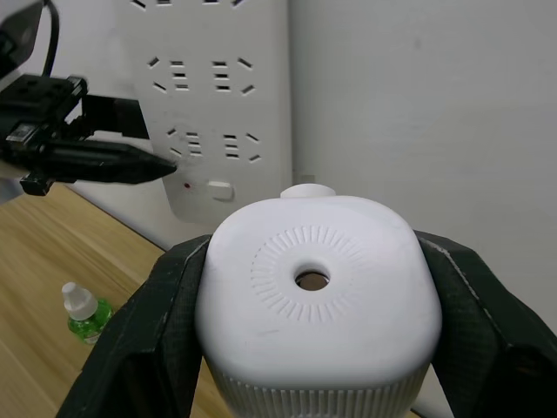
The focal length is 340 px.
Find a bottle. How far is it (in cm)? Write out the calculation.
Location: (90, 313)
Opposite edges: (70, 330), (91, 294)
Size in the image = √((91 − 70)² + (330 − 294)²) = 42 px
True size ≈ 4.5 cm
Depth = focal length × true size ÷ size in the image = 340 × 4.5 ÷ 42 = 36.4 cm
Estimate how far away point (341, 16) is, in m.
0.173
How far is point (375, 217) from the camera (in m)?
0.093
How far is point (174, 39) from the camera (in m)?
0.179
